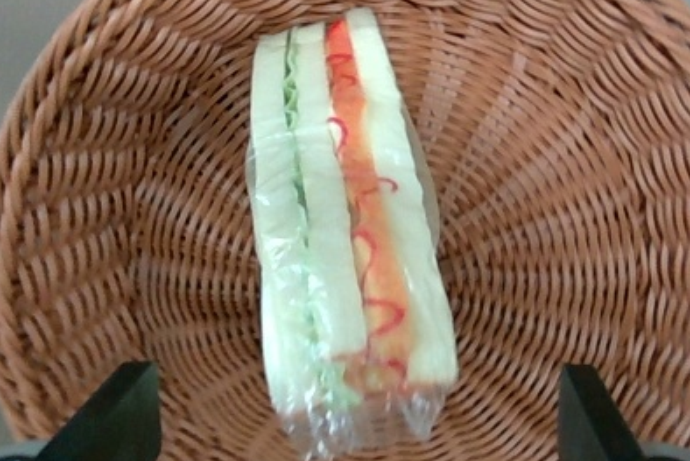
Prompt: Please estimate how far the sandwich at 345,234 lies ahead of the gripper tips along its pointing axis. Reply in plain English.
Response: The gripper's remaining advance to be level with the sandwich at 345,234 is 0.031 m.

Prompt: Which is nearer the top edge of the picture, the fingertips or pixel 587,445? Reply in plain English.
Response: The fingertips are closer to the top edge than pixel 587,445.

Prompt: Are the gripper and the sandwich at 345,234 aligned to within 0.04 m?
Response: yes

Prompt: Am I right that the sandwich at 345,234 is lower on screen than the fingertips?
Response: No.

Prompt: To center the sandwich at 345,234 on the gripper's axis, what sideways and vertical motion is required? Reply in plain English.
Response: In the gripper frame, pointing the fingers straight at the sandwich at 345,234 calls for a shift of 0.007 m left and 0.026 m up.

